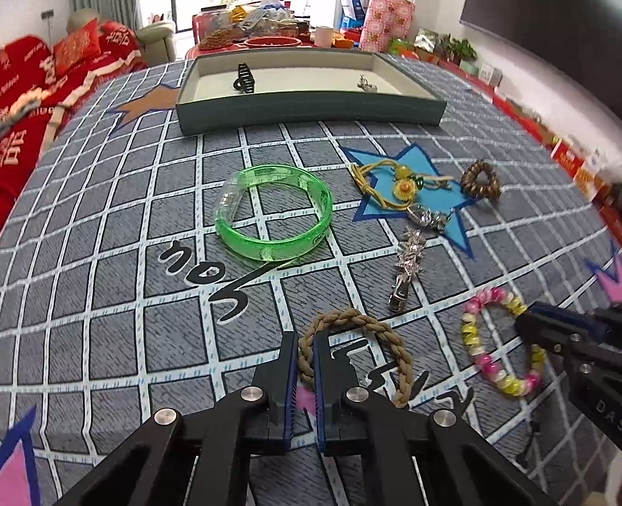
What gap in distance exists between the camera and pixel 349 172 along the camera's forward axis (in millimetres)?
212

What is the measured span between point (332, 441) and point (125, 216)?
195 mm

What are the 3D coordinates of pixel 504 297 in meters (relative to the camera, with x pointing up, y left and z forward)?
(-0.027, -0.127, 0.150)

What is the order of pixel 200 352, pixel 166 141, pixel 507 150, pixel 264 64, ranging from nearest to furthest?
pixel 200 352
pixel 166 141
pixel 507 150
pixel 264 64

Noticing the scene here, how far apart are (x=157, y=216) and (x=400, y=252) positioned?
0.536ft

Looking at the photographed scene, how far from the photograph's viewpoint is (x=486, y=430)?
105 mm

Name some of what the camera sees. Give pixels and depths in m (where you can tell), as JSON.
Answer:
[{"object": "shallow grey tray", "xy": [312, 109], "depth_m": 0.246}, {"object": "rhinestone hair clip", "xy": [407, 266], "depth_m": 0.155}, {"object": "brown coil tie", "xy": [480, 180]}, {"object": "green bangle", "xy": [274, 218]}, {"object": "tan braided bracelet", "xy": [376, 327]}, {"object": "beaded bracelet", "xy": [480, 357]}]

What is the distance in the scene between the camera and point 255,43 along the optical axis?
743 millimetres

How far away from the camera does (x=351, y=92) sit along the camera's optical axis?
9.33 inches

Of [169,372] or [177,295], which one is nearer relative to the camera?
[169,372]

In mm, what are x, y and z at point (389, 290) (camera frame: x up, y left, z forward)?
(-21, -44, 152)

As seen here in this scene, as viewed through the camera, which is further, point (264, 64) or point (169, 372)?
point (264, 64)

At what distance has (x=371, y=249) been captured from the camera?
0.168m

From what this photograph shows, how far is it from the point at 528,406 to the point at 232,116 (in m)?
0.322

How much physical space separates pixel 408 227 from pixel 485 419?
0.426ft

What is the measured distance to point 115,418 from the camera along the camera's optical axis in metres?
0.094

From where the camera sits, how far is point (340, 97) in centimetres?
24.0

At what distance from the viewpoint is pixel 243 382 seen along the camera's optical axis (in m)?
0.116
